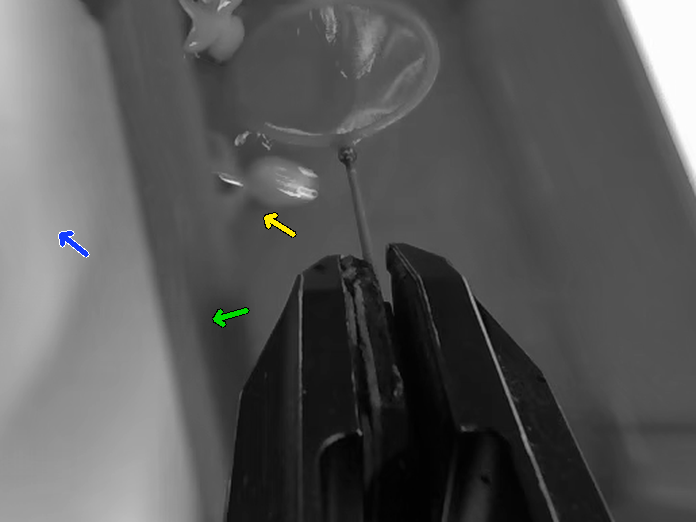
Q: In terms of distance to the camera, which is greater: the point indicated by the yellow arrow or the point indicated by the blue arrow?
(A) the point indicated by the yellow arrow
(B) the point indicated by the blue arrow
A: A
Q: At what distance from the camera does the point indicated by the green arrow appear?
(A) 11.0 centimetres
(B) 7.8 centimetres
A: A
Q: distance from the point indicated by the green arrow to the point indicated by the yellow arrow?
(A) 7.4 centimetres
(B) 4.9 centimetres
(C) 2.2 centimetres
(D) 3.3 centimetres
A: A
